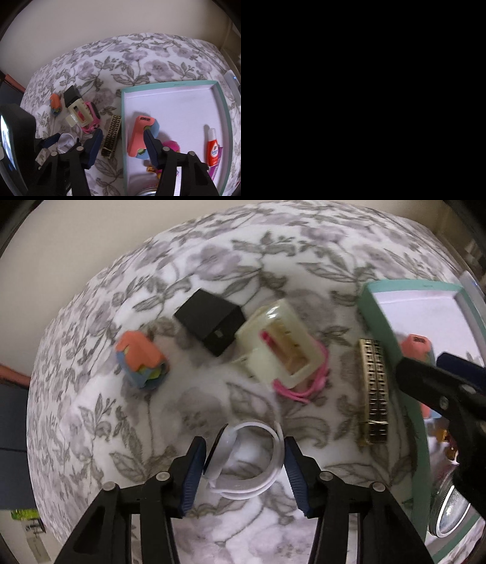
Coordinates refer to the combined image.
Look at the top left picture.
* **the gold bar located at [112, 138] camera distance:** 155 mm
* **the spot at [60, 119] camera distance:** 217 mm
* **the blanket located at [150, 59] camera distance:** 214 mm
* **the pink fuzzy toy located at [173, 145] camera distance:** 109 mm
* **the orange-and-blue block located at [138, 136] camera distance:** 137 mm
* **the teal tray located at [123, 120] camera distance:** 149 mm
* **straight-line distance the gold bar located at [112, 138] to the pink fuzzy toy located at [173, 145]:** 101 mm
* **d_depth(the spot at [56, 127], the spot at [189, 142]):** 84 mm
